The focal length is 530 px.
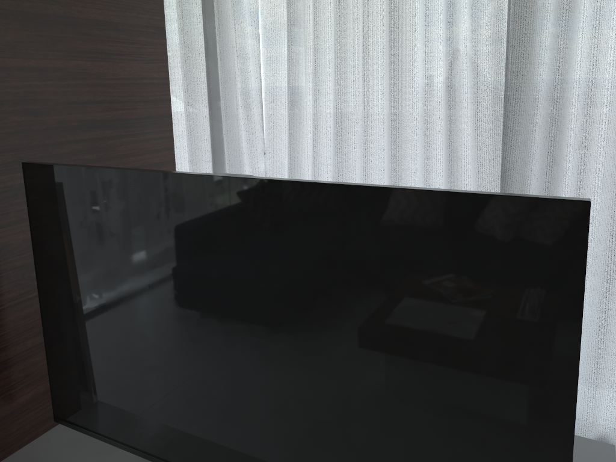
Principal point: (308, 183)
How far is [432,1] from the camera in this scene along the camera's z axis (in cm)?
209

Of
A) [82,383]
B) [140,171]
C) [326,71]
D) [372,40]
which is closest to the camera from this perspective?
[140,171]

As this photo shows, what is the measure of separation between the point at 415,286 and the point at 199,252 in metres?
0.45

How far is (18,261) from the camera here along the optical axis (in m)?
1.41

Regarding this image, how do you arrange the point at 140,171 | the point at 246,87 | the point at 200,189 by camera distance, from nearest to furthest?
the point at 200,189 → the point at 140,171 → the point at 246,87

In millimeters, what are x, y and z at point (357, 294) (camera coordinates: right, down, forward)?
(85, 192, 922)

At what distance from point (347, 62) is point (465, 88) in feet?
1.67

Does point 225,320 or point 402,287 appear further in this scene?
point 225,320

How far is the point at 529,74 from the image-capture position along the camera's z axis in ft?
6.41

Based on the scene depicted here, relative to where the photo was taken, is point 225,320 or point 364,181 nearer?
point 225,320

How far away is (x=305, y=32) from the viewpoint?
2.39 m

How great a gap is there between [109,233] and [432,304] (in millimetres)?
732

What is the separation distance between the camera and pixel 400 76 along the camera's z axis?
7.14 ft

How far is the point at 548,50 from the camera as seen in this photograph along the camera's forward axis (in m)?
1.92

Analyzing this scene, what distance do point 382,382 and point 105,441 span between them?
2.65 ft

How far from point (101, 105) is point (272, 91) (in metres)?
1.01

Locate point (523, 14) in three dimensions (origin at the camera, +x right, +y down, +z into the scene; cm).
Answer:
(78, -61, 191)

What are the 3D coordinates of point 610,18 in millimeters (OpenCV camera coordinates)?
(1040, -568, 1828)

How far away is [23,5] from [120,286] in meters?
0.78

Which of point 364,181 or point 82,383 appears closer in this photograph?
point 82,383

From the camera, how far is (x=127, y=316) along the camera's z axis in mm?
1214

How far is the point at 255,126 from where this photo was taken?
8.49 feet

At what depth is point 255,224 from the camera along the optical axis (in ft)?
3.28
